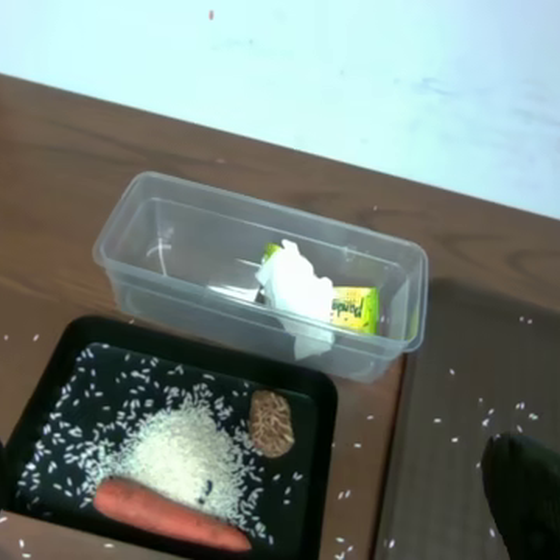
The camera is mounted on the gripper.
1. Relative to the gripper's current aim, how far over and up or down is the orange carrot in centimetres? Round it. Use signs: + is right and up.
(-10, -27)
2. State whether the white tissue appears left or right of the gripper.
right
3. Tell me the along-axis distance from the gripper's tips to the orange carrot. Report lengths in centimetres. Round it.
22
